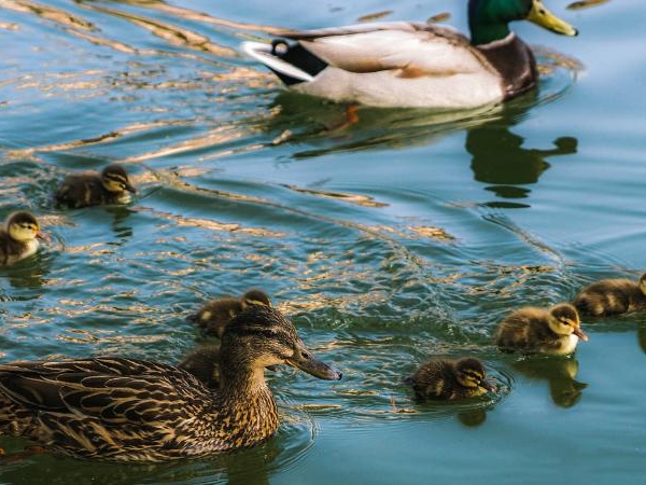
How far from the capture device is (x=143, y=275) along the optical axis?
6720mm

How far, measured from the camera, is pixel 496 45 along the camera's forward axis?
32.5 ft

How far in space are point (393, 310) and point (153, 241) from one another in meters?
1.44

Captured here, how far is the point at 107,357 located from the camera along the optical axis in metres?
5.29

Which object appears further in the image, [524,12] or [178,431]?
[524,12]

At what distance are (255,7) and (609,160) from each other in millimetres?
3950

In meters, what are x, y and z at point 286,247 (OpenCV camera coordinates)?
(-0.18, 0.02, 7.06)

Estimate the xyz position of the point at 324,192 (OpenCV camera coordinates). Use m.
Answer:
(0.01, -0.27, 7.81)

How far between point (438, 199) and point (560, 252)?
98cm

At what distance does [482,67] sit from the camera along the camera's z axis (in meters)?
9.71

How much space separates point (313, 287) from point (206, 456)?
1.56 m

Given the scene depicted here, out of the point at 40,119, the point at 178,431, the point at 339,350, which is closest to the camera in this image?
the point at 178,431

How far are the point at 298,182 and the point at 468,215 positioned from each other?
3.31 feet

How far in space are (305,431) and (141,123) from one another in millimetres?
3983

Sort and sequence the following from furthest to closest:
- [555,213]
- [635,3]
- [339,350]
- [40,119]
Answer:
[635,3]
[40,119]
[555,213]
[339,350]

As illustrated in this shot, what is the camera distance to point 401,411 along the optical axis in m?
5.49

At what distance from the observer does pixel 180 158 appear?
330 inches

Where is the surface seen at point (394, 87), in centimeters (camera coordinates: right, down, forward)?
(47, -102, 956)

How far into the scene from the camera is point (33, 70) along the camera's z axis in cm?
982

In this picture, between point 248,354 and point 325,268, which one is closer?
point 248,354

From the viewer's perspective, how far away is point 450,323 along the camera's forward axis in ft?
20.5

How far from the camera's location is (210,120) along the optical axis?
8991mm
